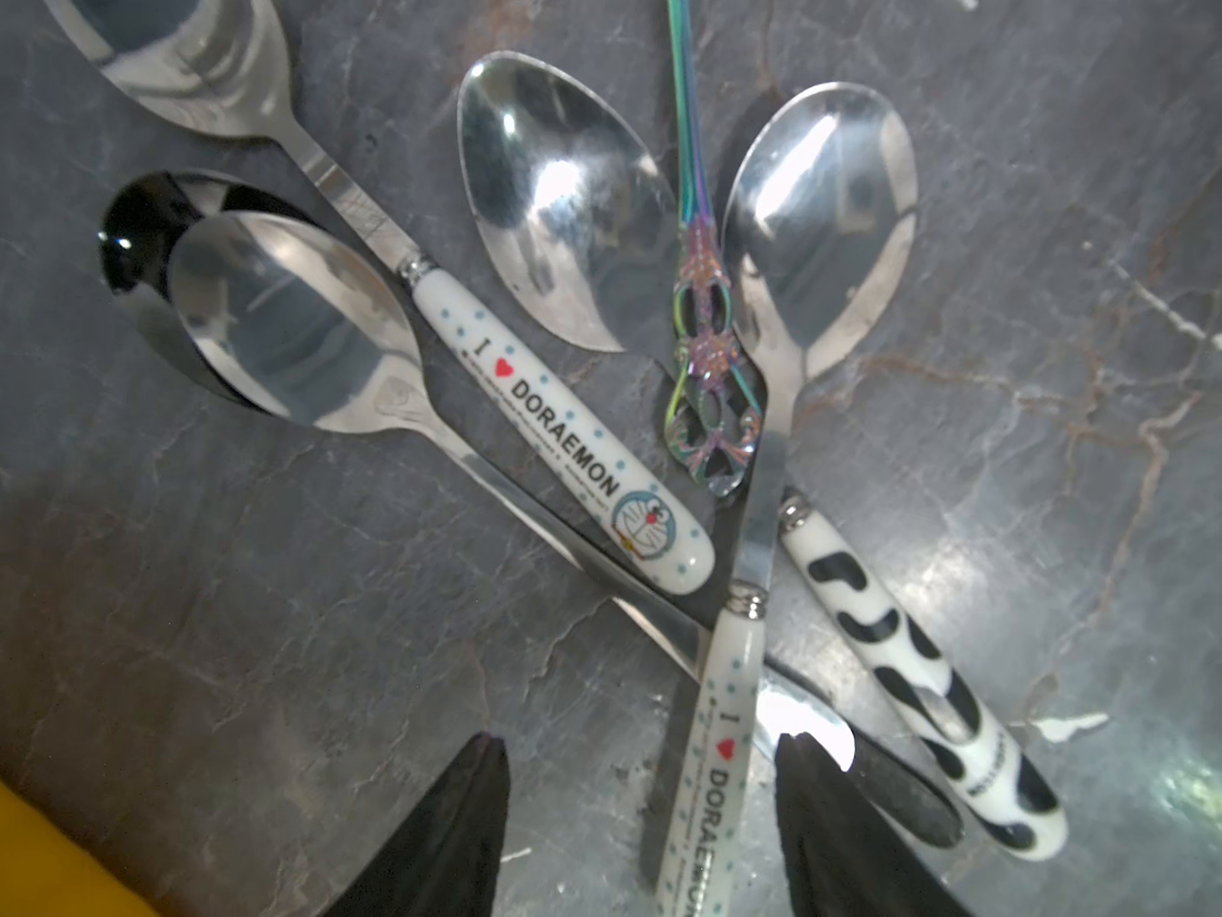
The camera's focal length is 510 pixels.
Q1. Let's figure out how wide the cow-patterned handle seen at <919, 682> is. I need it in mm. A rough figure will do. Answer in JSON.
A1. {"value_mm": 14}

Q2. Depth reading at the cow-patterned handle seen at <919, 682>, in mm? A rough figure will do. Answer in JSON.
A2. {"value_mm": 105}

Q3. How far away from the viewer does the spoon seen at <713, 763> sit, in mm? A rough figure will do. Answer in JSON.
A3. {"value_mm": 105}

